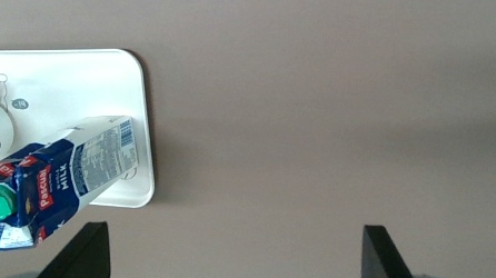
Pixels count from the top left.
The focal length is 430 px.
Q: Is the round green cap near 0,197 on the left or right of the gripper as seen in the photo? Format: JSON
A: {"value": "left"}
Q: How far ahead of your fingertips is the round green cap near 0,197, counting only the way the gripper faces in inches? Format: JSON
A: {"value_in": 8.7}
